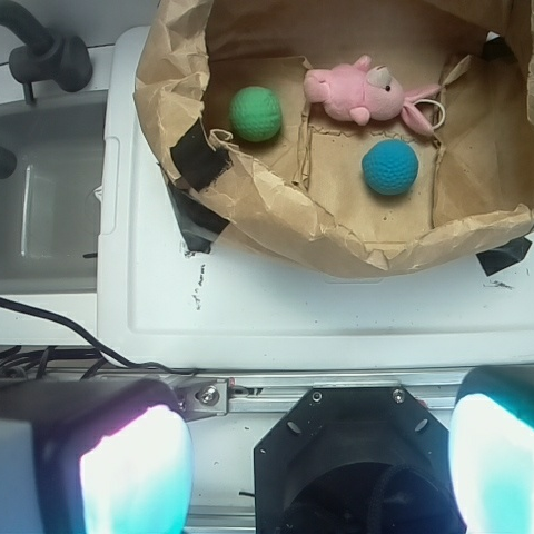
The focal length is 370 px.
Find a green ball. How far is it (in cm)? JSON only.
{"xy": [257, 112], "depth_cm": 28.1}
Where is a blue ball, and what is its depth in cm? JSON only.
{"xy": [389, 166], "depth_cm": 26.8}
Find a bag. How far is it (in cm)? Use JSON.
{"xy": [336, 238], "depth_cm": 17.1}
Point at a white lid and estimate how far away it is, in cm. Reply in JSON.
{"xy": [359, 306], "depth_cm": 28.8}
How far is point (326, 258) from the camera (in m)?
0.185
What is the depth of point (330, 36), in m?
0.296
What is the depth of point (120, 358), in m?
0.289
